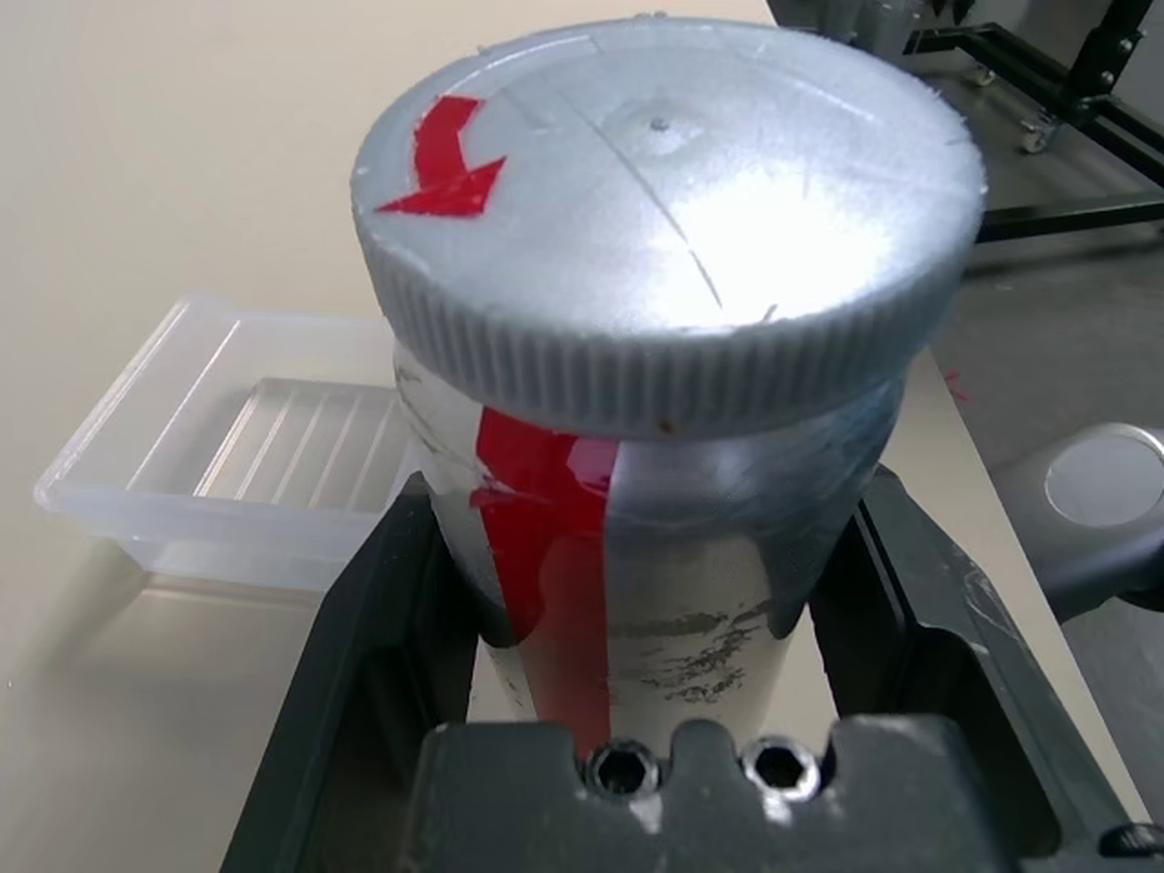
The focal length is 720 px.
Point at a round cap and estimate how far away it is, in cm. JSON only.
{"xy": [641, 228], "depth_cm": 6.4}
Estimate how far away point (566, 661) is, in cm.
9.5
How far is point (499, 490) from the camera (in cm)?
7.6
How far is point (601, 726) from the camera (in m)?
0.106
